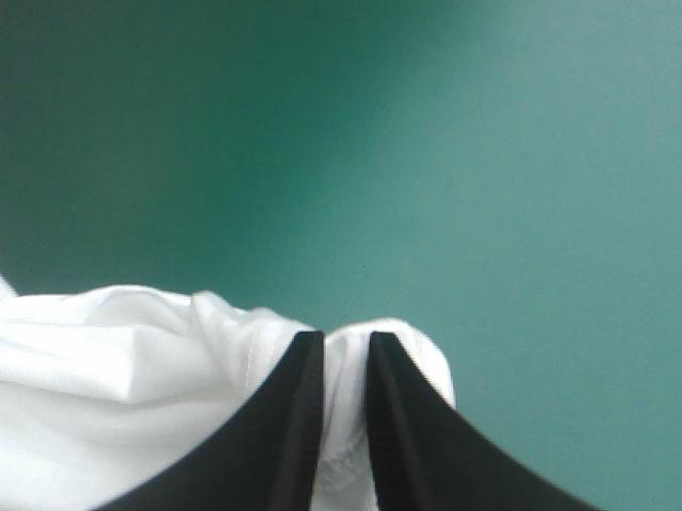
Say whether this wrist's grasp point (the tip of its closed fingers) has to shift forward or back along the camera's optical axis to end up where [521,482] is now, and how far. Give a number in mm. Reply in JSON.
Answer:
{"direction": "back", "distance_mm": 57}

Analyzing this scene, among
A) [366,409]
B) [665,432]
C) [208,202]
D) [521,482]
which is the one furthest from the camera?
[208,202]

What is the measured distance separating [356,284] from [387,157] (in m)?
0.078

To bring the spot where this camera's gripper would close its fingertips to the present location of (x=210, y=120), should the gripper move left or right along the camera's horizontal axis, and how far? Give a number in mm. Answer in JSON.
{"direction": "left", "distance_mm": 76}

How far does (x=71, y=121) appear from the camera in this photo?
303 millimetres

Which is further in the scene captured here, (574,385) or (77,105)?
(77,105)

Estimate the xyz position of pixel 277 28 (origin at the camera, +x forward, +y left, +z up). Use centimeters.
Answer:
(33.8, 4.0, 12.9)

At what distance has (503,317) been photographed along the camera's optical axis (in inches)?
9.71

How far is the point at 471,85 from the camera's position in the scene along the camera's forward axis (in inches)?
12.35

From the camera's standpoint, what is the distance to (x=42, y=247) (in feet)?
0.871

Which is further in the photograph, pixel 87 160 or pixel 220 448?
pixel 87 160

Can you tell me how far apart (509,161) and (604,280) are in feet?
0.257

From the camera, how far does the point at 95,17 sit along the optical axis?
1.126 feet

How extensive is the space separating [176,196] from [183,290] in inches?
2.14

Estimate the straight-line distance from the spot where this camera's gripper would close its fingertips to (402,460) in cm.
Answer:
5.1

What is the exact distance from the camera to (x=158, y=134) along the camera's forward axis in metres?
0.299

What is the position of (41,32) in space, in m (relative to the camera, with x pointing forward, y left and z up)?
(0.337, 0.190, 0.126)

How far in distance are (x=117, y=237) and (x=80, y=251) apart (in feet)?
0.061

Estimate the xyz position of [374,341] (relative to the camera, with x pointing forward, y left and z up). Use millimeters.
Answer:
(112, -7, -24)

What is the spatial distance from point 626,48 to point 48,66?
35.3cm

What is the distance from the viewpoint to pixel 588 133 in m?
0.296

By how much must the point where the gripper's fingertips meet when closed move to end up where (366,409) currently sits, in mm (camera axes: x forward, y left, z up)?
(-3, -5, -8)

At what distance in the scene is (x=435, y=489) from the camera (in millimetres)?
63

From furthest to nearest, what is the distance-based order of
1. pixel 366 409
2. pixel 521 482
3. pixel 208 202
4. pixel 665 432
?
pixel 208 202 > pixel 665 432 > pixel 366 409 > pixel 521 482

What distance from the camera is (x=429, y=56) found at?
1.067 feet

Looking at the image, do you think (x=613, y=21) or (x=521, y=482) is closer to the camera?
(x=521, y=482)

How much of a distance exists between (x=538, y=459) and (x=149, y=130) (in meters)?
0.256
